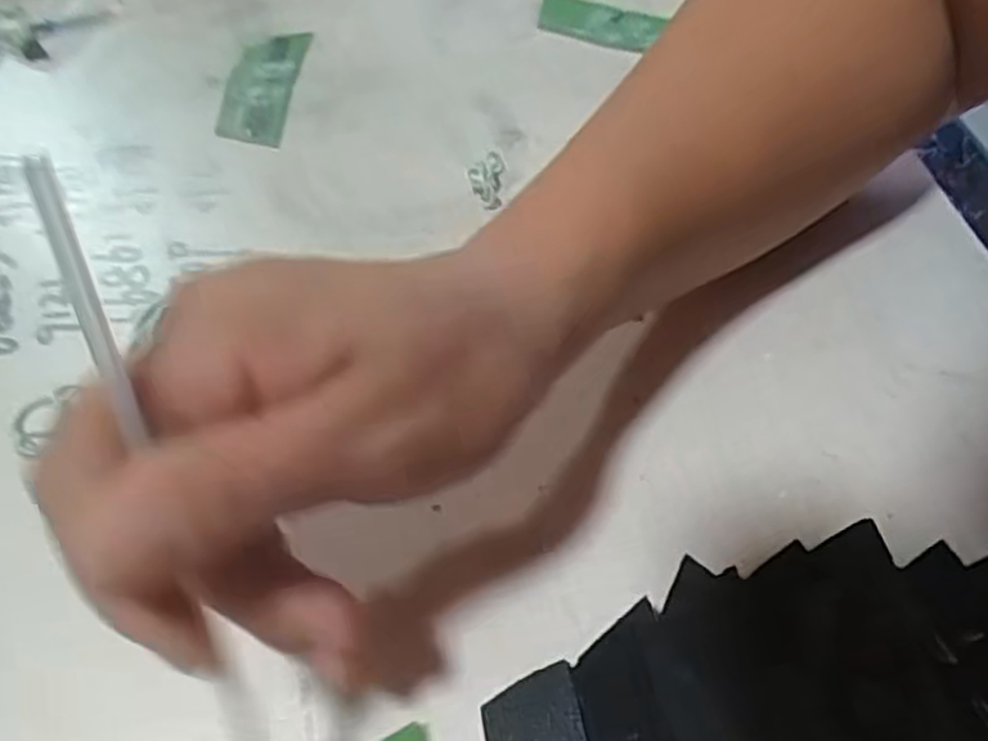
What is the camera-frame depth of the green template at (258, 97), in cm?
36.6
